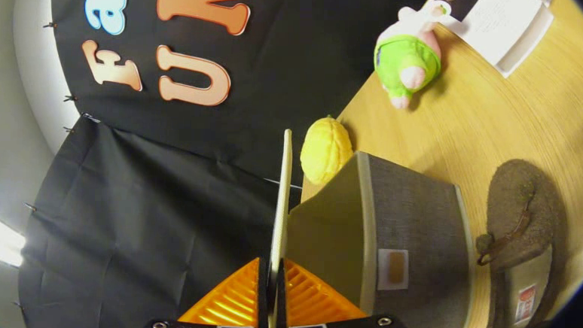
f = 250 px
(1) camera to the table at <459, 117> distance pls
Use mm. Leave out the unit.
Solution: 297
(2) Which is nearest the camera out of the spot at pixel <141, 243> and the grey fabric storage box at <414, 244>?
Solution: grey fabric storage box at <414, 244>
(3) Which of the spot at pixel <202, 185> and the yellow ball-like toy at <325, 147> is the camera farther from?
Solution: spot at pixel <202, 185>
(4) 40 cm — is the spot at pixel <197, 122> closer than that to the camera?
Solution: no
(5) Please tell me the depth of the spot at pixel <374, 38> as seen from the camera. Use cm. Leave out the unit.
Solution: 55.8
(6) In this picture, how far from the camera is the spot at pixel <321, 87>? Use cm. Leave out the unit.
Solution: 73.6
